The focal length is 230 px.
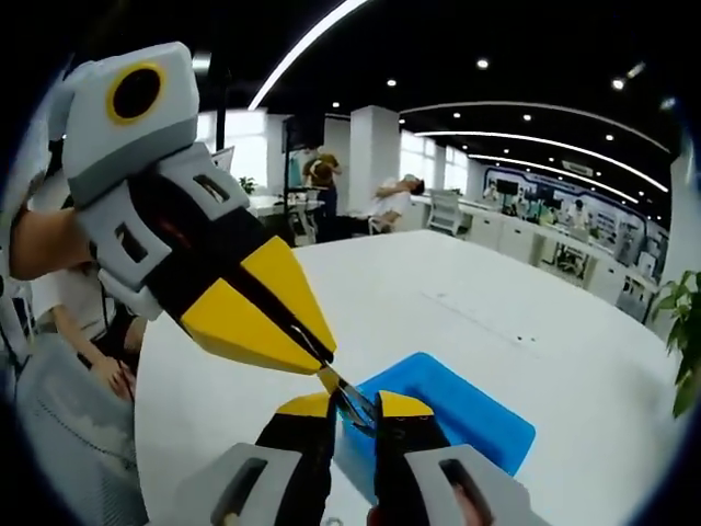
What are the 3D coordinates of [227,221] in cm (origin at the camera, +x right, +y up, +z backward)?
(-5.2, 2.3, -8.3)

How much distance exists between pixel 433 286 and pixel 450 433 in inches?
14.96

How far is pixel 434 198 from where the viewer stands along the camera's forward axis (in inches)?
109.19

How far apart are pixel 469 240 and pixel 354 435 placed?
8.950 feet

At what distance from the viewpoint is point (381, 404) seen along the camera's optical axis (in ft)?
0.282

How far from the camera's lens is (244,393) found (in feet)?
0.786

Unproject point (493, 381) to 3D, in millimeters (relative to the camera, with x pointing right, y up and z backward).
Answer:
(198, -147, -262)

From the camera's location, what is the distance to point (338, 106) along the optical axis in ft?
11.847

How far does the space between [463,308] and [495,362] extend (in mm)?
162

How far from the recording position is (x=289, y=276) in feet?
0.274

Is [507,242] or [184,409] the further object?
[507,242]

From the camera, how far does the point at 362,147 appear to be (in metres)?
3.497

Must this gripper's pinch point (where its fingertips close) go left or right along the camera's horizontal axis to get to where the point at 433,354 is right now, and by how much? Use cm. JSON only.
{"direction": "right", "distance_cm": 11.6}

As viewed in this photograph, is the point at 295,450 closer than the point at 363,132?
Yes

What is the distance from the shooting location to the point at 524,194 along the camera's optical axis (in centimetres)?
405.8

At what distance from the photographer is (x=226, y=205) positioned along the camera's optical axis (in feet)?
0.285

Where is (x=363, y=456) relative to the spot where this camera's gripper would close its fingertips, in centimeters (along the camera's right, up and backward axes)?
(0.5, -11.5, -5.5)

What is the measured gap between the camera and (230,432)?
0.185 m

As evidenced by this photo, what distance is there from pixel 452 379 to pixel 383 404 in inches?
6.82

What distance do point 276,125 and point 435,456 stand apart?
4923 mm

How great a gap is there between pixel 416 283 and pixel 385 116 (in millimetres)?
3967

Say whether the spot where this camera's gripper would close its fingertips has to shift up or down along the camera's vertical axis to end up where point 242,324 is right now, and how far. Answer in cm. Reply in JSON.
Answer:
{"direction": "up", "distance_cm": 4.6}

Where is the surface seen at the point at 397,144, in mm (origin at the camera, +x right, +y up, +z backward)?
(780, 2443, -3653)

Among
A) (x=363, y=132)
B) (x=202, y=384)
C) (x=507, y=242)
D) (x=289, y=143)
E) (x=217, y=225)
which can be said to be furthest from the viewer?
(x=363, y=132)

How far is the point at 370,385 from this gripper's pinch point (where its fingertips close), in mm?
102

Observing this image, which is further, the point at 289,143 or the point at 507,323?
the point at 289,143

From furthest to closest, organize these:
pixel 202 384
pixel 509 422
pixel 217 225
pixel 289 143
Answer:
1. pixel 289 143
2. pixel 202 384
3. pixel 509 422
4. pixel 217 225
